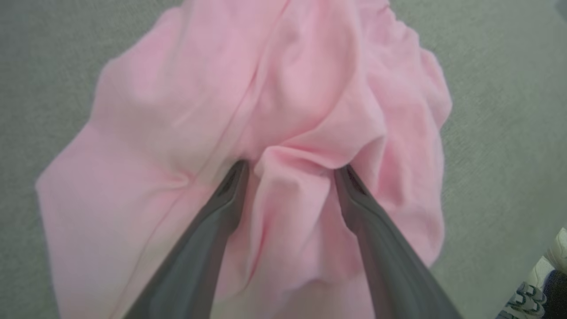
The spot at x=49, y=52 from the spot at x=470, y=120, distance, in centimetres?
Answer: 30
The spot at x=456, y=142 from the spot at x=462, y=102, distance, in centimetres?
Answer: 4
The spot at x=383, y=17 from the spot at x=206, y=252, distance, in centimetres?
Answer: 16
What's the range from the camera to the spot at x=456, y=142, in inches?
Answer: 6
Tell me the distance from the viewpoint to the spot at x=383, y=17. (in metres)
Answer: 0.14
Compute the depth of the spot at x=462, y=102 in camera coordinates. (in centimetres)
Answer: 17
